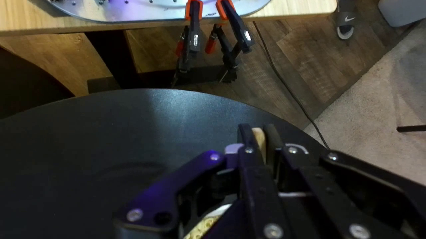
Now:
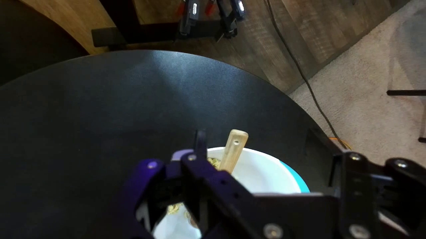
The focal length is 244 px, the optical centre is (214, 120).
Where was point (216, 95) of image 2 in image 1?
[225, 137]
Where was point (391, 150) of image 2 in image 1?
hidden
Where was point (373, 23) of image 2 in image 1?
[370, 61]
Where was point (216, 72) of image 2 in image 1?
[223, 110]
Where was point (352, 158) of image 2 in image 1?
on the gripper
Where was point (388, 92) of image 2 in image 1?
[398, 129]
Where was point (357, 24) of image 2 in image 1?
[354, 63]
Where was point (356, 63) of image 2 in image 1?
[360, 101]
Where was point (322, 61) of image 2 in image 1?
[325, 101]
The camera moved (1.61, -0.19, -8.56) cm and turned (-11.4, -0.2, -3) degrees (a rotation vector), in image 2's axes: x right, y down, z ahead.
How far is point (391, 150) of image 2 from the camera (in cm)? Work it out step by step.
In image 1: hidden, so can't triangulate
Depth by eye ≈ 152.4 cm
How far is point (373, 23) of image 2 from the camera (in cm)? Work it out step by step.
In image 1: (370, 61)
Lens distortion: small
With the camera's turn undone = (370, 61) rotated by (11.4, 0.2, 3) degrees = (386, 15)
Parallax in x = 386 - 373 = 13 px
Pixels from centre = 386 - 214 = 172 px
Depth = (focal length * move right - pixels from centre * move ahead) / parallax = (244 * 1.61 - 172 * (-8.56)) / 13 = (392.84 - (-1472.32)) / 13 = 1865.16 / 13 = 143.5 cm
